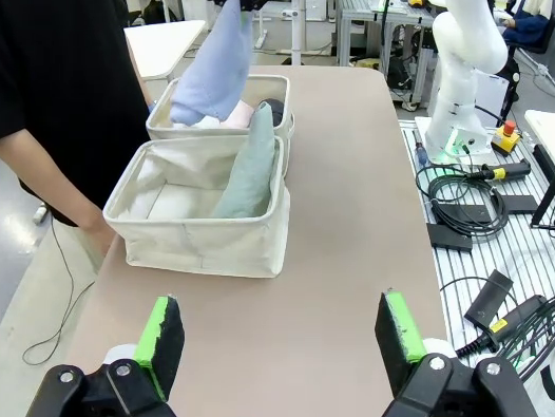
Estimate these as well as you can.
Prompt: i need the depth for the spot at <155, 162>
A rough figure will do.
Response: 727 mm

Prompt: How far does the camera sit from the spot at <323, 287>? A rough figure will do.
Response: 610 mm

Prompt: the camera and the spot at <522, 253> less than 1400 mm apart? Write 1 for yes and 0 for no.
Response: 1

Prompt: If I'm looking through this camera, how far away is the spot at <120, 280>? A rough figure will do.
Response: 627 mm

Prompt: Determine whether the spot at <485, 106> is positioned at a distance of less than 1500 mm from the camera. Write 1 for yes and 0 for no.
Response: 0

